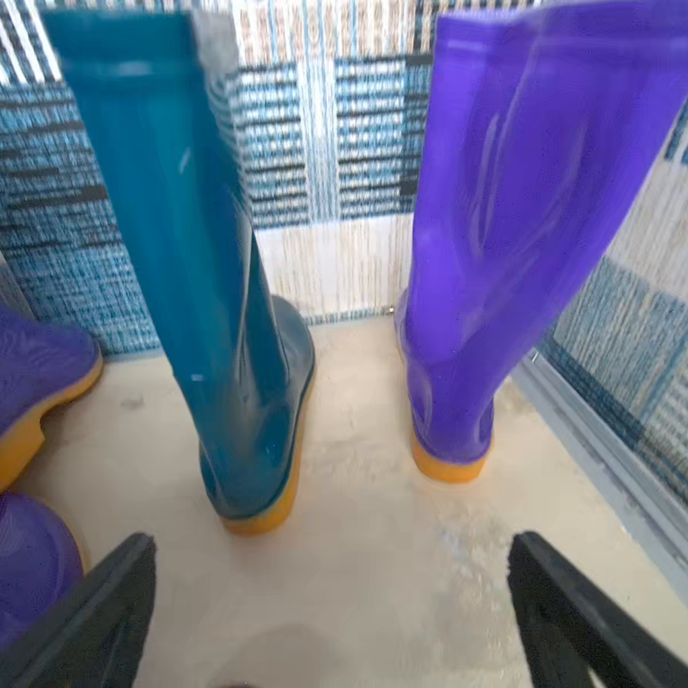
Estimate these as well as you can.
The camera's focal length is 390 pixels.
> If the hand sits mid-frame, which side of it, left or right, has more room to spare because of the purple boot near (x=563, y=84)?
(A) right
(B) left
(B) left
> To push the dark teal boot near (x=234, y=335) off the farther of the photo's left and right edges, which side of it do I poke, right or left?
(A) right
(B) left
(B) left
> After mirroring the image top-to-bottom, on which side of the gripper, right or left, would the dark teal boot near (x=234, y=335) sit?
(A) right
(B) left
(B) left
